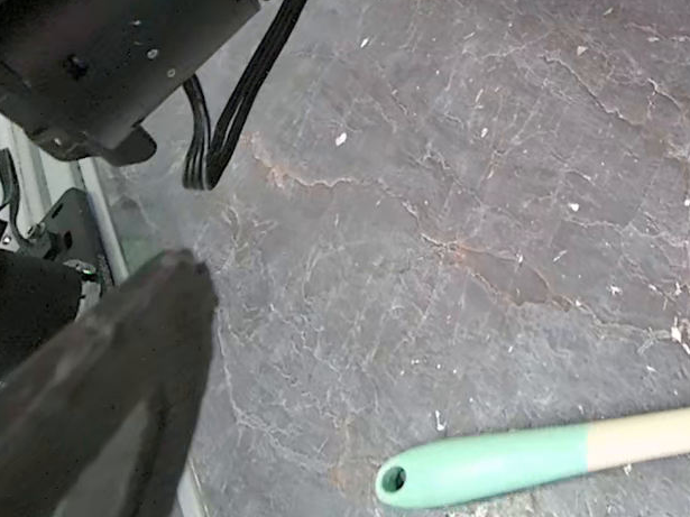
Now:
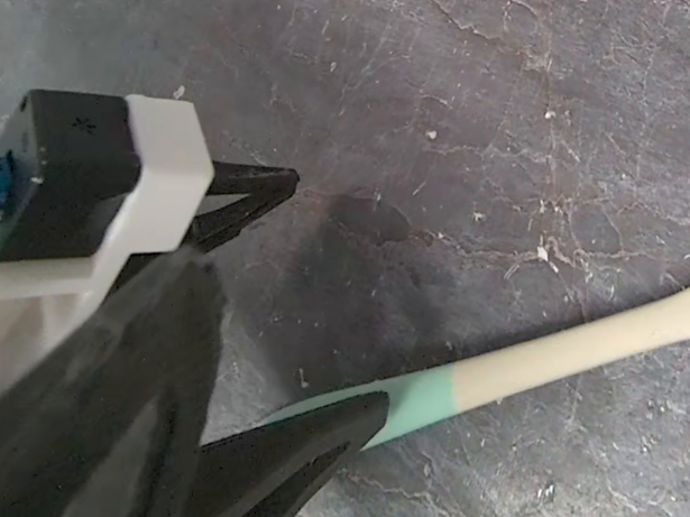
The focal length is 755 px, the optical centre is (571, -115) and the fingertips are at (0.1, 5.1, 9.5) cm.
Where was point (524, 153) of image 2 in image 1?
[662, 236]
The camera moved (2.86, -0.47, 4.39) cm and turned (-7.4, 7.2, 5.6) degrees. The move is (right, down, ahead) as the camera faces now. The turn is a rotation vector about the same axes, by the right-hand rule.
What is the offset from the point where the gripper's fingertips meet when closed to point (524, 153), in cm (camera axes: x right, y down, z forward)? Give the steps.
In image 1: (662, 236)
Lens distortion: small
With the camera's turn undone = (662, 236) rotated by (7.4, -7.2, -5.6) degrees = (592, 116)
Shift in x = 592 - 524 = 68 px
Pixels from centre = 592 - 571 = 21 px
Depth = (focal length * move right - pixels from centre * move ahead) / shift = (755 * 2.86 - 21 * 4.39) / 68 = (2159.3 - 92.19) / 68 = 2067.11 / 68 = 30.4 cm
Right of the camera: about -1.9 cm
Down from the camera: about 10.1 cm
From the fingertips = (right, down, depth) - fingertips = (-1.9, 10.1, 30.4) - (0.1, 5.1, 9.5) = (-2.0, 5.0, 20.9) cm
Between the fingers? no
